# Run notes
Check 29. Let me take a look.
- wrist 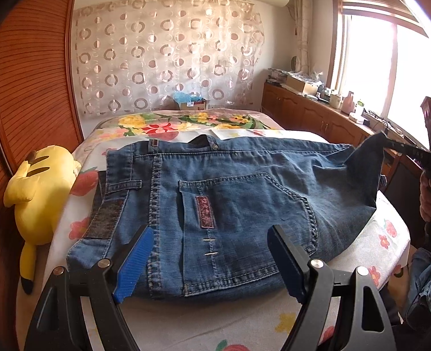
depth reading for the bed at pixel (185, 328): 0.108 m.
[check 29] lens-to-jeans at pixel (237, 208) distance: 0.195 m.
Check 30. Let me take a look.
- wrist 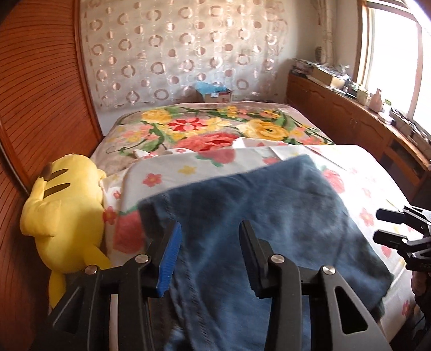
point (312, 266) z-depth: 0.150 m.
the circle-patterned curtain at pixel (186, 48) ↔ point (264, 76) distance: 0.922 m.
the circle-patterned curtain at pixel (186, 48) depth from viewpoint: 1.428 m.
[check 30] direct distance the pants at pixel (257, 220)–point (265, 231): 0.015 m.
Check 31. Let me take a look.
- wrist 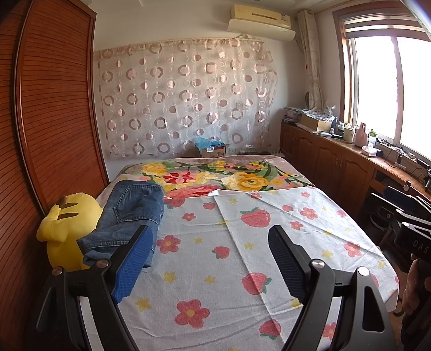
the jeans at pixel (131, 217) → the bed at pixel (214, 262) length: 0.194 m.
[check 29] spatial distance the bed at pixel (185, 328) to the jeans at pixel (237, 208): 0.138 m.
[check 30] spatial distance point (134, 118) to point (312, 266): 1.198 m.
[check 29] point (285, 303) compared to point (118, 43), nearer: Point (285, 303).
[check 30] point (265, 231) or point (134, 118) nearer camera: Point (265, 231).
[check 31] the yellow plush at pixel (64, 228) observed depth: 0.373 m.
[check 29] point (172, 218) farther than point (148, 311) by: 0.066 m.
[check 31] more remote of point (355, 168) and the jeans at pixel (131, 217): Point (355, 168).
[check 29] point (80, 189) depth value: 0.226 m.
